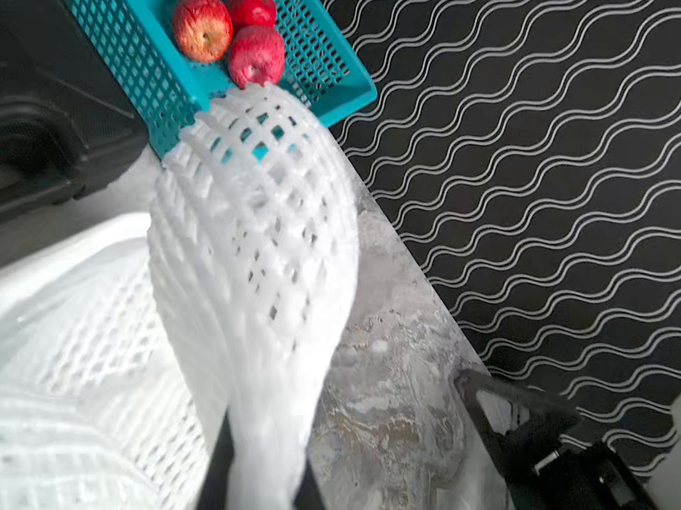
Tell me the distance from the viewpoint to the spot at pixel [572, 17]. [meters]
I'd estimate 0.532m.
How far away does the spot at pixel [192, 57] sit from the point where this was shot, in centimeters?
It's roughly 42.3cm from the lens.
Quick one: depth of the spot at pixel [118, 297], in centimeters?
22.5cm from the camera.
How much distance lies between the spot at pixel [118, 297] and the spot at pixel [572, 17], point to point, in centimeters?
I'd say 58.9cm.
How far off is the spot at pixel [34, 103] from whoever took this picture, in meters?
0.208m.
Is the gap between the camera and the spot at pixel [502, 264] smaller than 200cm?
Yes
